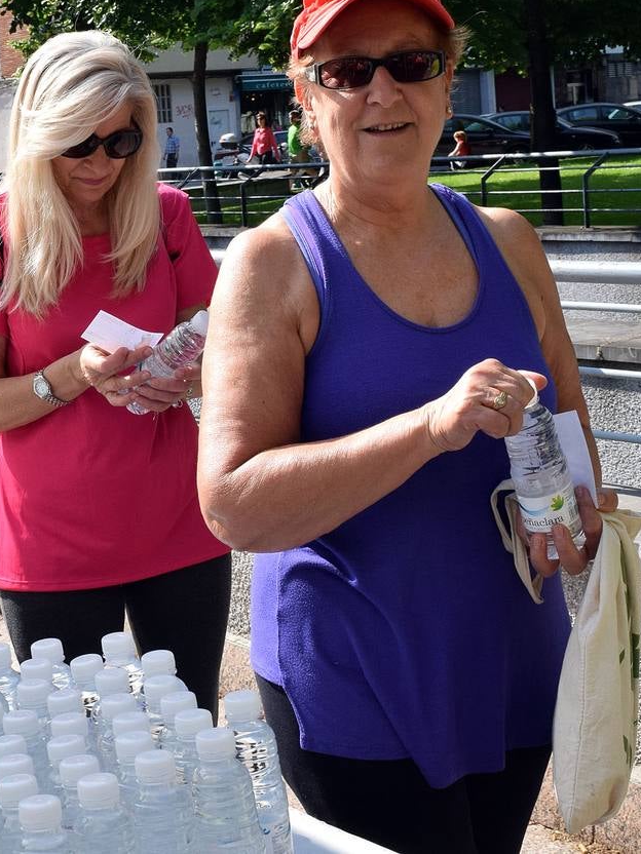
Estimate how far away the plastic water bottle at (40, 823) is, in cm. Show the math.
Edges: (43, 794), (43, 853)
True size: about 6.8 cm
Apparent size = 853 - 794 = 59 px
Focal length: about 1390 px
Distance from the camera = focal length * true size / apparent size = 1390 * 6.8 / 59 = 160.2 cm
